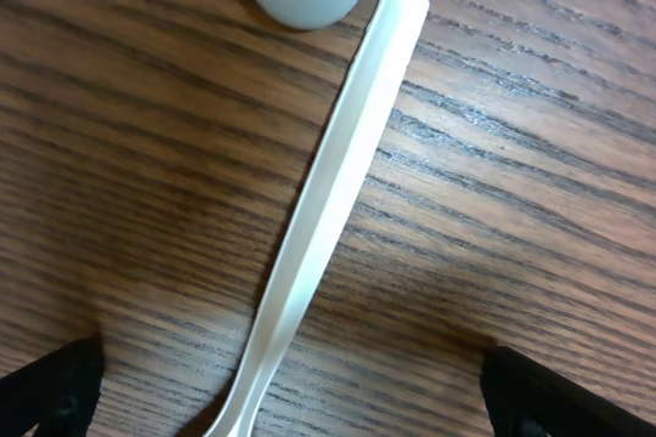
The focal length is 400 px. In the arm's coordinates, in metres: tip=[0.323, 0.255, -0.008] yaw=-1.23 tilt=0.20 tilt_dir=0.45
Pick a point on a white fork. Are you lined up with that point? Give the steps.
White fork: at (369, 90)
Spot straight below the gripper: (290, 359)
Gap right in the image ~ 0.016 m
Gap up in the image ~ 0.062 m
Image right, in the arm's axes = (cos(yaw), sin(yaw)) = (cos(-1.23), sin(-1.23)) = (0.334, -0.942)
Image up, in the arm's axes = (-sin(yaw), cos(yaw)) = (0.942, 0.334)
Move = gap right * image right + gap up * image up = 0.016 * (0.334, -0.942) + 0.062 * (0.942, 0.334) = (0.064, 0.006) m
New position = tip + move = (0.323, 0.255) + (0.064, 0.006) = (0.387, 0.261) m
Length of the move = sqrt(0.064**2 + 0.006**2) = 0.064 m
Lined up (within 0.02 m)? 0.064 >= 0.02, so no
